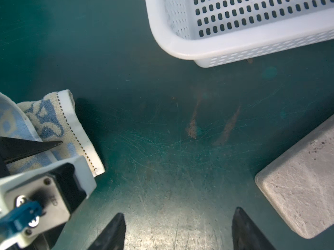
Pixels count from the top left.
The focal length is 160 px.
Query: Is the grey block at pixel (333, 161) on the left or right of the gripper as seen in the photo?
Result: Right
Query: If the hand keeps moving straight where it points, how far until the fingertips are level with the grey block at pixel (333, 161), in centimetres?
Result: 6 centimetres
